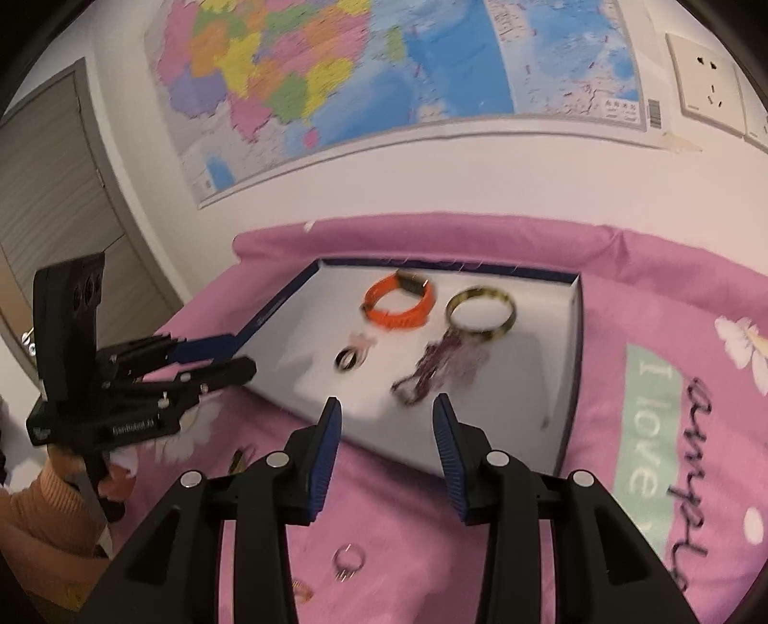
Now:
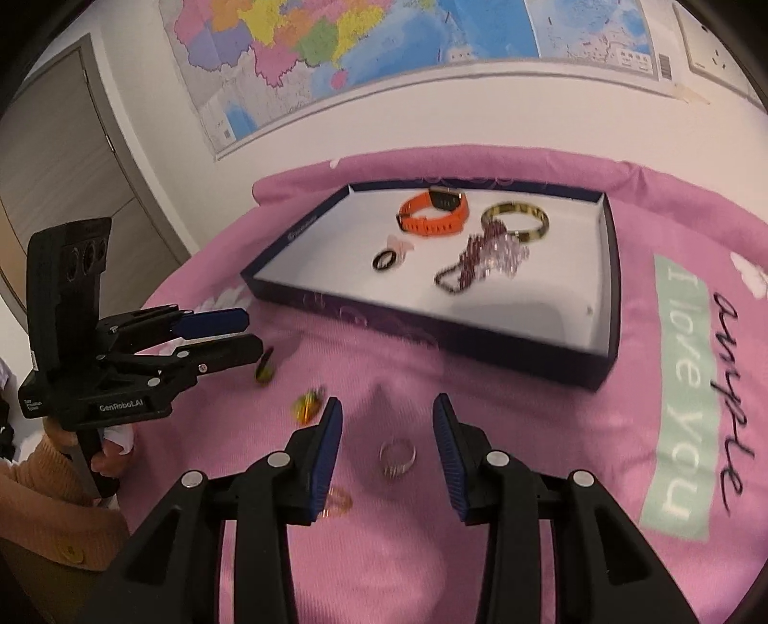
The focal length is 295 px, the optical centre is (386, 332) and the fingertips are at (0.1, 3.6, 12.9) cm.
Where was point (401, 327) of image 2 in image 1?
[357, 438]
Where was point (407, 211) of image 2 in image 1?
[372, 299]
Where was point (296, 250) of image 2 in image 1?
[265, 336]
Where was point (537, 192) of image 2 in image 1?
[507, 274]
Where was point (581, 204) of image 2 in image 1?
[553, 286]
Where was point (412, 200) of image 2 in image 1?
[378, 285]
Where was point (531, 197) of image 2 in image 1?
[501, 279]
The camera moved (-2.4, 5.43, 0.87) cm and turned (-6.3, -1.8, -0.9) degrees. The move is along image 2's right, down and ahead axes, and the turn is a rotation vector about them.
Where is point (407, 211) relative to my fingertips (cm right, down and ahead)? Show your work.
Match in image 1: (372, 299)
Lens distortion: too large to triangulate
Depth by eye ≈ 27.8 cm
Right of the camera ≈ 2.2 cm
Down from the camera ≈ -12.1 cm
Offset = (right, down, depth) − fingertips = (2.2, -12.1, 27.8) − (0.1, 3.6, 12.9) = (2.1, -15.7, 14.9) cm
Is that point where the fingertips would close? no
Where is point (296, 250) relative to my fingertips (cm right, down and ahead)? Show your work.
Match in image 1: (265, 336)
Lens distortion: too large to triangulate
Depth by eye ≈ 29.2 cm
Right of the camera ≈ -9.4 cm
Down from the camera ≈ -8.6 cm
Offset = (right, down, depth) − fingertips = (-9.4, -8.6, 29.2) − (0.1, 3.6, 12.9) = (-9.5, -12.2, 16.3) cm
Is that point where the fingertips would close? no
